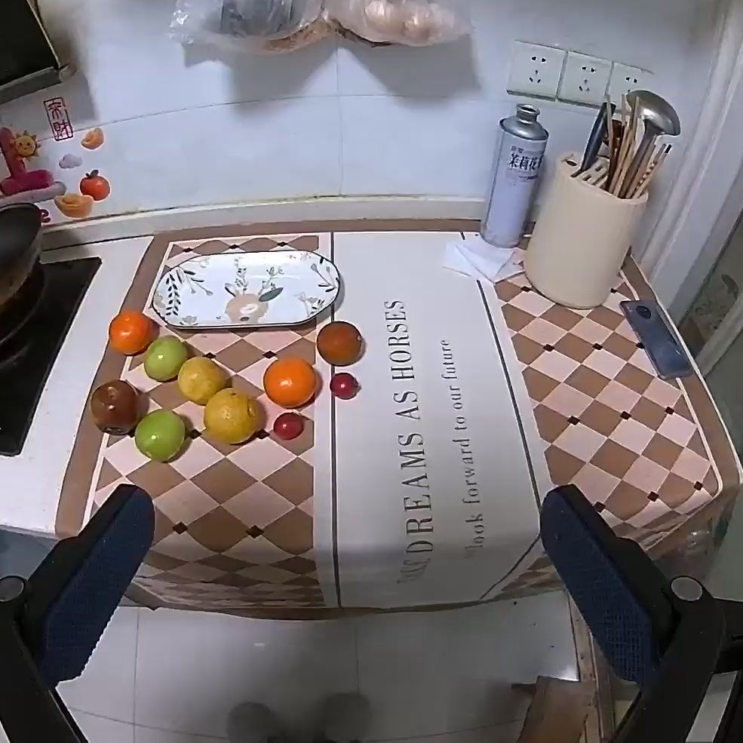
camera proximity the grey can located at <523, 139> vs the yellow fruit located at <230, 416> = The yellow fruit.
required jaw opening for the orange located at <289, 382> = 64 mm.
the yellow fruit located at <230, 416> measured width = 62 mm.
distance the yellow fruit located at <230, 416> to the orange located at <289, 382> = 82 mm.
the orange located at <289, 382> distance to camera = 541 mm.
